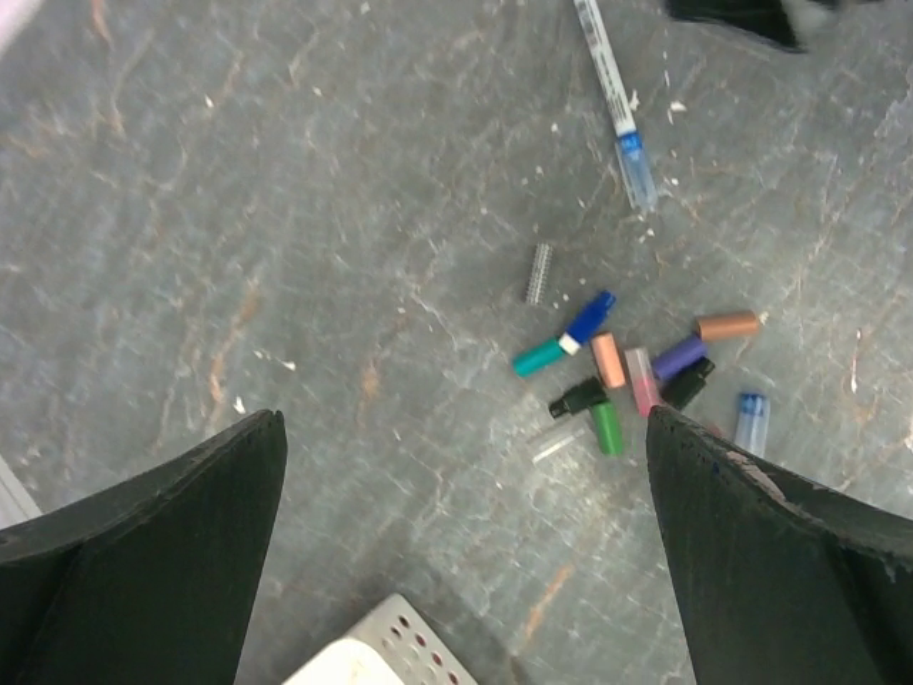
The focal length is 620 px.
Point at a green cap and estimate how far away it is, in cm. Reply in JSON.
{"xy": [602, 410], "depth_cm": 35.3}
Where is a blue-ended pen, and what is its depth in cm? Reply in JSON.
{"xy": [632, 153], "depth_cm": 34.9}
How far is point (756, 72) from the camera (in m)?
0.34
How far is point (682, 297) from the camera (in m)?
0.35
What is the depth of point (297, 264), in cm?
40.4
